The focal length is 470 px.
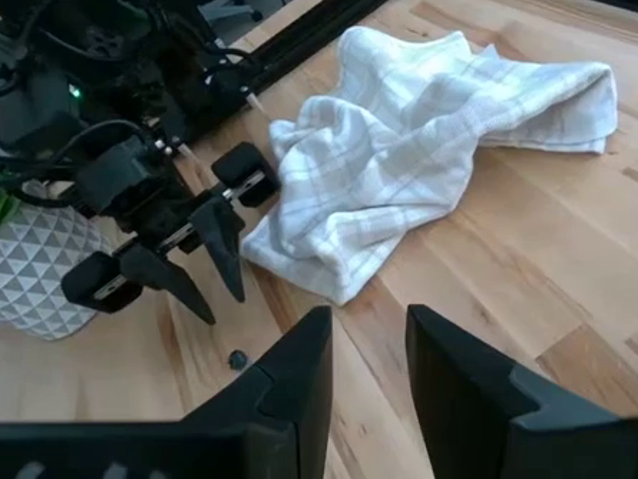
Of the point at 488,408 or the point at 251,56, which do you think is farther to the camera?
the point at 251,56

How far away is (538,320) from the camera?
0.950 feet

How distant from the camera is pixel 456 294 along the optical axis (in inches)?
12.77

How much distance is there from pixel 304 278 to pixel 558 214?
19.6cm

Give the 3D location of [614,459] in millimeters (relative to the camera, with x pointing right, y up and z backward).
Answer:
(25, -19, -39)

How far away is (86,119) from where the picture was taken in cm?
34.5

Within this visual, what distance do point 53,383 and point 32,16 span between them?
12.93 inches

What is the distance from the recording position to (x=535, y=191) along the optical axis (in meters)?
0.34

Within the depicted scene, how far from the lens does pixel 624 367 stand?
0.832 feet

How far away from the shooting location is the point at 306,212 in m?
0.41

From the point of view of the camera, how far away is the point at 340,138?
42.5 centimetres

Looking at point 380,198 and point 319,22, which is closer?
point 380,198

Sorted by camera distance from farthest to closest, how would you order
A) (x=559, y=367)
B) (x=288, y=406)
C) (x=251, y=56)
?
(x=251, y=56), (x=559, y=367), (x=288, y=406)

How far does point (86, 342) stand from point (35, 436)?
1.623 ft

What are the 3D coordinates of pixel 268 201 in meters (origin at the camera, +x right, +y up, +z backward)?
(-0.050, 0.038, -0.471)

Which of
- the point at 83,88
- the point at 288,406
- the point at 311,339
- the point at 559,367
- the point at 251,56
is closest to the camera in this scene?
the point at 288,406

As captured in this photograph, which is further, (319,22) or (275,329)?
(319,22)

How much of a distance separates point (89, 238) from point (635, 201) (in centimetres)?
48.9

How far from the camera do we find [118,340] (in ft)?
1.49

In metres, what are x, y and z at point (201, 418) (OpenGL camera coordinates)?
(-0.015, -0.023, -0.060)

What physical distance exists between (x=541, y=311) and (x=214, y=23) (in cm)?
322.5

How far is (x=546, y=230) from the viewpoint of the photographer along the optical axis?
1.056 feet

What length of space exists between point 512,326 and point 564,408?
10.03 inches
